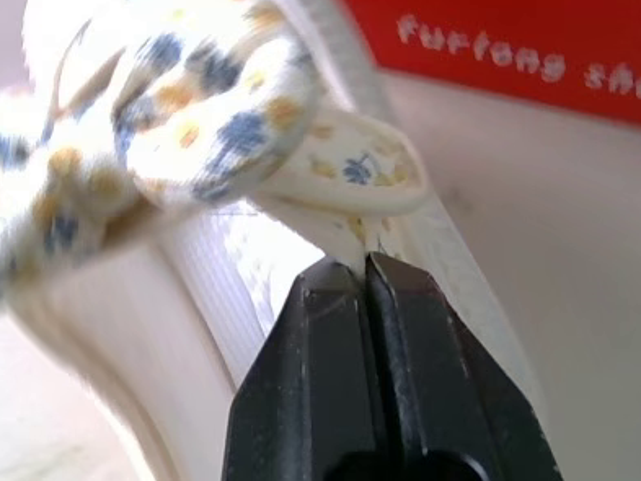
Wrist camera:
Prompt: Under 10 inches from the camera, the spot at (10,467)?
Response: yes

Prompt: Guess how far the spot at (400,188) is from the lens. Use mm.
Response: 108 millimeters

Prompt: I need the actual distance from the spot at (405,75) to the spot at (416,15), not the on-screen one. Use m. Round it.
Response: 0.02 meters

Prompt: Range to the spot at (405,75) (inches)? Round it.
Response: 8 inches

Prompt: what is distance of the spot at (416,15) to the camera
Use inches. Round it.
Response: 8 inches

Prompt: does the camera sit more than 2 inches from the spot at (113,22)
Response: yes

